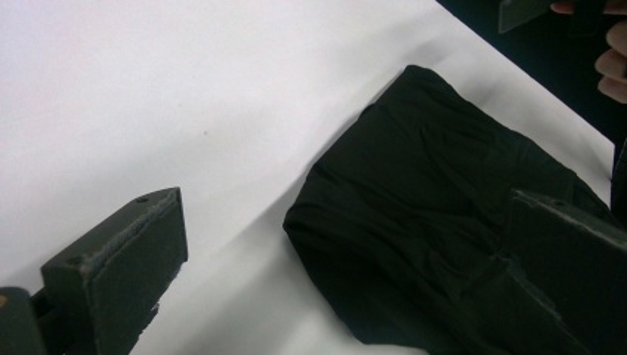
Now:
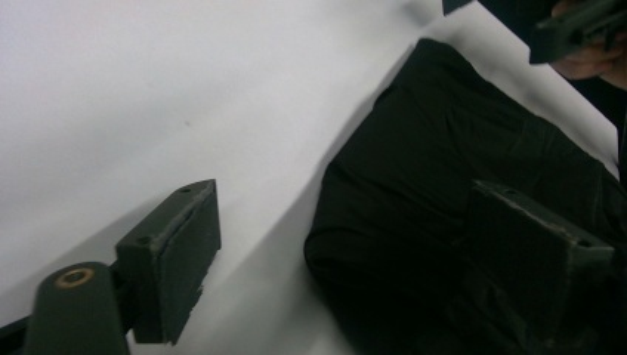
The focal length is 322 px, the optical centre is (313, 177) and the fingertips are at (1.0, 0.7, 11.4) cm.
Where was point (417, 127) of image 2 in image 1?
[395, 138]
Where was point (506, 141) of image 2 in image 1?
[478, 151]
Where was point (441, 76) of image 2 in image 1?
[418, 95]
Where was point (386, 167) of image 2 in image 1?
[362, 168]
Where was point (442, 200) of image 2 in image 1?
[410, 196]
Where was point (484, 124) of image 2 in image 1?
[458, 137]
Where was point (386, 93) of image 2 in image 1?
[367, 110]
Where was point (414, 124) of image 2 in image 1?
[392, 136]
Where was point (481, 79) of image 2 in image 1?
[459, 98]
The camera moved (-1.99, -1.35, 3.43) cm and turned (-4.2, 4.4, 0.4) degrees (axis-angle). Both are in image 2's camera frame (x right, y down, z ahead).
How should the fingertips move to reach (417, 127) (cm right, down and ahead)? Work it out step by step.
In image 1: (395, 138)
Lens distortion: small
Corrected for the turn = (395, 138) rotated by (4.2, -4.4, -0.4) degrees = (370, 114)
Shift in x = 370 - 417 = -47 px
Pixels from centre = 370 - 313 = 57 px
Depth = (focal length · move right - pixels from centre · move ahead) / shift = (322 · (-1.99) - 57 · 3.43) / (-47) = (-640.78 - 195.51) / (-47) = -836.29 / (-47) = 17.8 cm
Right of the camera = (x - centre x) · depth / focal length = (417 - 313) · 17.8 / 322 = 5.7 cm
Down from the camera = (y - centre y) · depth / focal length = (127 - 177) · 17.8 / 322 = -2.8 cm
From the fingertips = (right, down, depth) - fingertips = (5.7, -2.8, 17.8) - (1.0, 0.7, 11.4) = (4.7, -3.5, 6.4) cm
Between the fingers? no
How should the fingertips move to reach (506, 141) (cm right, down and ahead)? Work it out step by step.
In image 1: (478, 151)
Lens distortion: small
Corrected for the turn = (478, 151) rotated by (4.2, -4.4, -0.4) degrees = (449, 127)
Shift in x = 449 - 506 = -57 px
Pixels from centre = 449 - 313 = 136 px
Depth = (focal length · move right - pixels from centre · move ahead) / shift = (322 · (-1.99) - 136 · 3.43) / (-57) = (-640.78 - 466.48) / (-57) = -1107.26 / (-57) = 19.4 cm
Right of the camera = (x - centre x) · depth / focal length = (506 - 313) · 19.4 / 322 = 11.6 cm
Down from the camera = (y - centre y) · depth / focal length = (141 - 177) · 19.4 / 322 = -2.2 cm
From the fingertips = (right, down, depth) - fingertips = (11.6, -2.2, 19.4) - (1.0, 0.7, 11.4) = (10.6, -2.9, 8.0) cm
Between the fingers? no
